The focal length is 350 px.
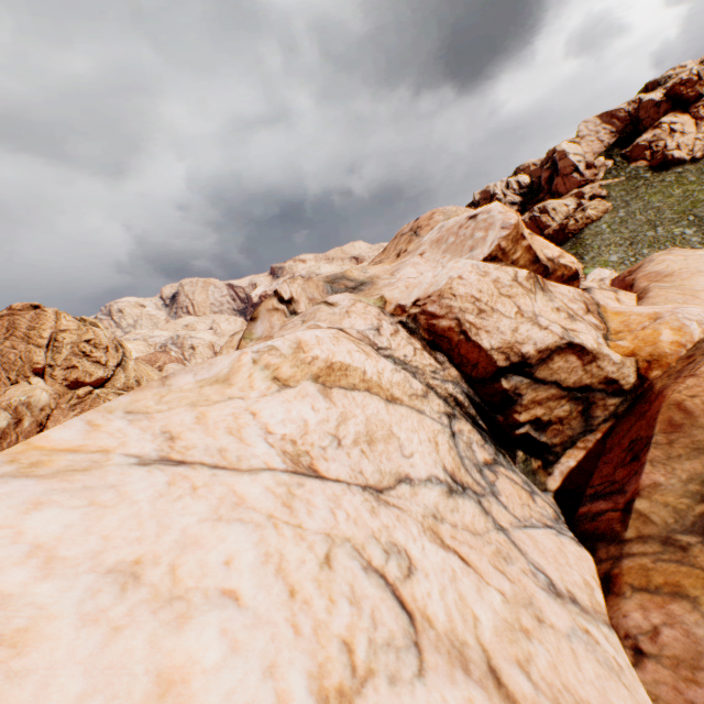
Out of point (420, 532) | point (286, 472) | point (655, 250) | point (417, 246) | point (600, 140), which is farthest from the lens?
point (600, 140)

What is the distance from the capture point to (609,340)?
14.1 metres

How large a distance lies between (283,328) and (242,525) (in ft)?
33.2

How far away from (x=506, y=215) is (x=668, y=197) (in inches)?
2280

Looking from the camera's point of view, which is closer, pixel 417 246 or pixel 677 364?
pixel 677 364

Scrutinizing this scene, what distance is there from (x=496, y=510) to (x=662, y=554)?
3333mm

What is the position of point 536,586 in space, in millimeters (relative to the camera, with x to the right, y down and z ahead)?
(3711, 4730, 7090)

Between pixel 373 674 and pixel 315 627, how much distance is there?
0.80 m

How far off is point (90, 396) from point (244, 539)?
62489 mm

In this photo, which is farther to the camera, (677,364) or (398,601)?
(677,364)

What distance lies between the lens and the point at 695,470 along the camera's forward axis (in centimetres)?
853

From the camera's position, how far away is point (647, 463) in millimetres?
9367

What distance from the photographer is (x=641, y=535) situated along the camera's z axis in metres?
8.27

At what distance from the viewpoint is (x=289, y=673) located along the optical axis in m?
3.43

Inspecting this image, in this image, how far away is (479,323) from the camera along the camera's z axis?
1289 cm

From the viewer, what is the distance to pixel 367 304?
14719 millimetres

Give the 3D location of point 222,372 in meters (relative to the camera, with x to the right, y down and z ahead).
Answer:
(-3.08, 0.48, 8.38)

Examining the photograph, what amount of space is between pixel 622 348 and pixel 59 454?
16884mm

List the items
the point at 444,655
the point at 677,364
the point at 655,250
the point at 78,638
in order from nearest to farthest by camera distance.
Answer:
the point at 78,638
the point at 444,655
the point at 677,364
the point at 655,250

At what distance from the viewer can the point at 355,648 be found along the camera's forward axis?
13.3 feet

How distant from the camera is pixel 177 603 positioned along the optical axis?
342 cm

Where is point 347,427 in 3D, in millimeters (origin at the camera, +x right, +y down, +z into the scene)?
(-120, 1825, 8523)

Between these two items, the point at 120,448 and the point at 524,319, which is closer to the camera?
the point at 120,448
